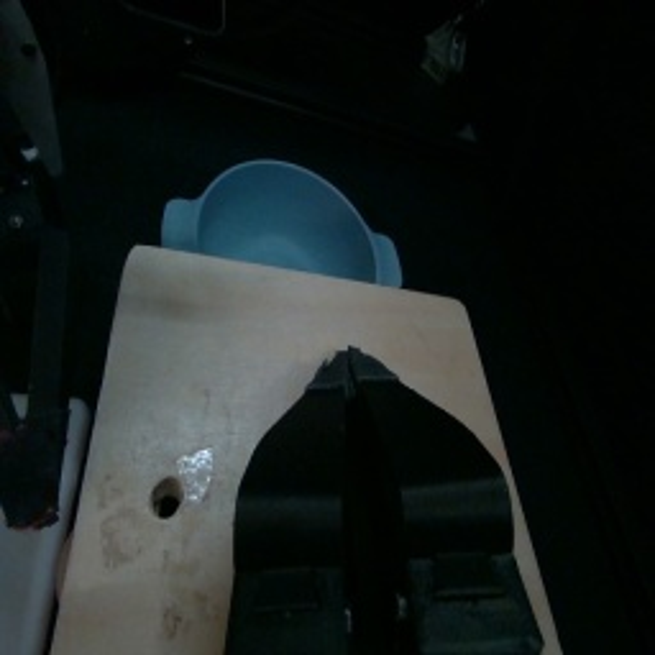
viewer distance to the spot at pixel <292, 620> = 7cm
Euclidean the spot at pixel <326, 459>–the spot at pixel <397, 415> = 2cm
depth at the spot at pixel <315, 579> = 7cm
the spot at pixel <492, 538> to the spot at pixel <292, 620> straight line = 4cm
